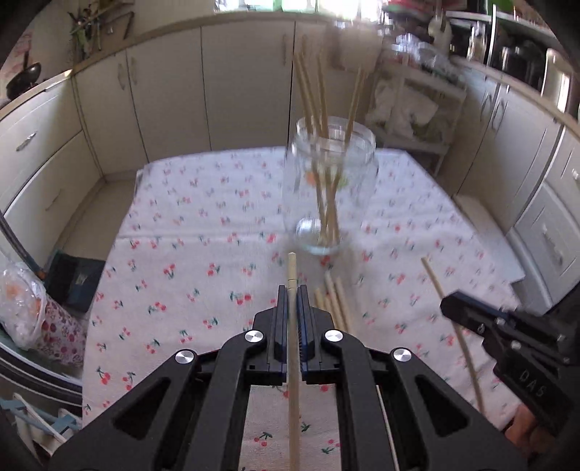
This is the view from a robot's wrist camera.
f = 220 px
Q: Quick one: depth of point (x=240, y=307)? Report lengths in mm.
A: It's 186 millimeters away.
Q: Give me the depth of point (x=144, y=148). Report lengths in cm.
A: The camera is 92.0 centimeters from point (x=144, y=148).
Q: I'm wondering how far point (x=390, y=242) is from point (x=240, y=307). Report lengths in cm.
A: It's about 18.4 centimeters.
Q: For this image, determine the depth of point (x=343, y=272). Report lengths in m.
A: The camera is 0.217 meters from point (x=343, y=272).
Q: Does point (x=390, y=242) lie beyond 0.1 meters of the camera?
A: Yes.
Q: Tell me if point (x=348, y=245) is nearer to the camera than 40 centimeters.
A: Yes.
